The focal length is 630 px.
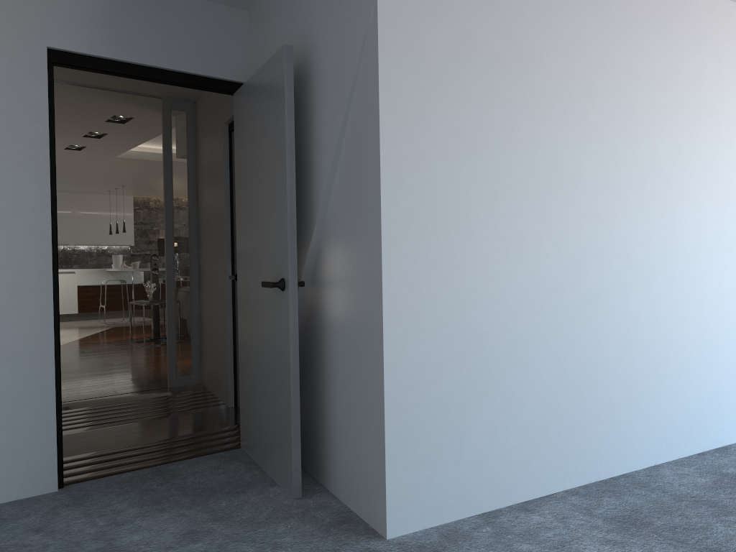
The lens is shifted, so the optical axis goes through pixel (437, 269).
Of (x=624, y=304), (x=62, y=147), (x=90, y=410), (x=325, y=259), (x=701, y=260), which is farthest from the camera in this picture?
(x=62, y=147)

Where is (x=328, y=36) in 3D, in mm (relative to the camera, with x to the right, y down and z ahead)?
(-470, -1012, 2741)

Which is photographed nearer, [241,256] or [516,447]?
[516,447]

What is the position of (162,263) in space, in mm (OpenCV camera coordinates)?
(-6031, -138, 13879)

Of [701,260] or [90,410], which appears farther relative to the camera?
[90,410]

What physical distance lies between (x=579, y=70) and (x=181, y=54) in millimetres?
2080

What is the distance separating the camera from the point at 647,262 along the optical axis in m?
3.20

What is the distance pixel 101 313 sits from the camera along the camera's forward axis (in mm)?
12479

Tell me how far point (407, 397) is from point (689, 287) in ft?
5.80

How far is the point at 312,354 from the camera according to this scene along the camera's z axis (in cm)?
310

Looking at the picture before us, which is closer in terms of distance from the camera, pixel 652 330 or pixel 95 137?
pixel 652 330

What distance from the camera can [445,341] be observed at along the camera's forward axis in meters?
2.55

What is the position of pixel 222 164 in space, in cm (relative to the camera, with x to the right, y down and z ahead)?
(-160, -79, 471)

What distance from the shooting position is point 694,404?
11.2 feet

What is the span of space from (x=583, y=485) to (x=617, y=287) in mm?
949

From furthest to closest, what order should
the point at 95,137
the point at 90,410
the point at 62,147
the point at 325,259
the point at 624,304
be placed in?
1. the point at 62,147
2. the point at 95,137
3. the point at 90,410
4. the point at 624,304
5. the point at 325,259

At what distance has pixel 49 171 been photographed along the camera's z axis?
2968 mm

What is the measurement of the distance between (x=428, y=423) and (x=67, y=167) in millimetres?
8783

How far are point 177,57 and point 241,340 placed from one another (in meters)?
1.56

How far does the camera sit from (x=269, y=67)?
299 centimetres

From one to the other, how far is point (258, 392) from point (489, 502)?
135 centimetres

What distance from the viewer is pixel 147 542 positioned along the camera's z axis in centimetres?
242

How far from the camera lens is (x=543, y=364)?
9.28 feet
